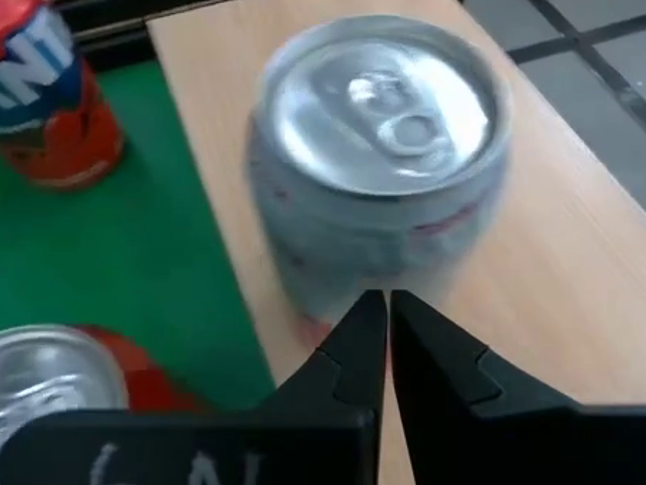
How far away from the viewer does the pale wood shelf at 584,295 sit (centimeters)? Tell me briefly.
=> In this image, the depth of the pale wood shelf at 584,295 is roughly 20.3 cm.
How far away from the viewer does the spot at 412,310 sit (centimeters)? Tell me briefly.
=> In this image, the depth of the spot at 412,310 is roughly 9.2 cm.
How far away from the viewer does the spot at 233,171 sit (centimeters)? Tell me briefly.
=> In this image, the depth of the spot at 233,171 is roughly 24.2 cm.
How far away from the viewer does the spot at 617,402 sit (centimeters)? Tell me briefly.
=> In this image, the depth of the spot at 617,402 is roughly 18.2 cm.
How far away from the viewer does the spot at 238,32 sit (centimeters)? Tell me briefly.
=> In this image, the depth of the spot at 238,32 is roughly 29.2 cm.
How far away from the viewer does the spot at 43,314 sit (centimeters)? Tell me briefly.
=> In this image, the depth of the spot at 43,314 is roughly 25.3 cm.
